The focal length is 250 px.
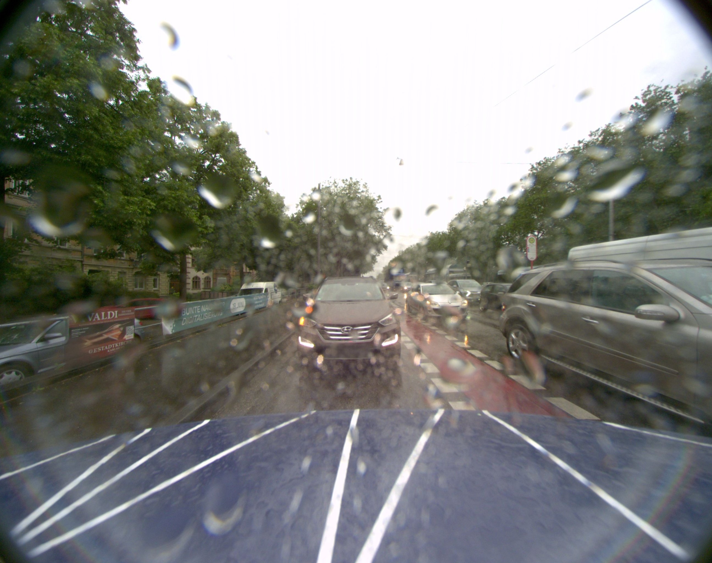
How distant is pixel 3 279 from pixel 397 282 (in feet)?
125

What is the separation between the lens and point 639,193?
32.0 m

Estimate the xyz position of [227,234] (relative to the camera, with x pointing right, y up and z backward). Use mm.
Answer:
(-10332, 3935, -19884)

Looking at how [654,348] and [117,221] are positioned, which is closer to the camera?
[654,348]

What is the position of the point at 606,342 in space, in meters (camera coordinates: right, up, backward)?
(2.80, -0.66, -2.81)

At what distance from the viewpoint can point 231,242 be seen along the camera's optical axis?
1999cm

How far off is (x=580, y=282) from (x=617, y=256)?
3.76 meters

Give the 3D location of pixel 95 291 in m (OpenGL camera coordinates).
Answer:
(-18.92, -0.52, -18.03)

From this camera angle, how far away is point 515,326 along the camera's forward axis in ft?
14.6

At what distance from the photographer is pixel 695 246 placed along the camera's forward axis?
4507mm

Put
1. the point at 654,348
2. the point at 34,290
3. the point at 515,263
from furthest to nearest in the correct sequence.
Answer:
the point at 515,263, the point at 34,290, the point at 654,348

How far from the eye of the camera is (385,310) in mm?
4796

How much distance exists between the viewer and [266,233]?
2920 centimetres

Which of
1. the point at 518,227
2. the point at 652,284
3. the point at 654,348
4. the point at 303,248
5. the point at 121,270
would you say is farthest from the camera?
the point at 303,248

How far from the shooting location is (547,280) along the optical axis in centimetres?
414

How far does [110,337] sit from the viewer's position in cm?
462

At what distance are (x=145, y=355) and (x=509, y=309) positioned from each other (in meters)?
7.42

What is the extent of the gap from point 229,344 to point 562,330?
681 centimetres

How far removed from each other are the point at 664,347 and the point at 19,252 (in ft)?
53.2

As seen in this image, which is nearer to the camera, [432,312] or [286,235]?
[432,312]

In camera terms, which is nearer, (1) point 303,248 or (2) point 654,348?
(2) point 654,348

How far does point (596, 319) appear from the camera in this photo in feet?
9.97

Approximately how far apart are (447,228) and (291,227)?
5680 cm
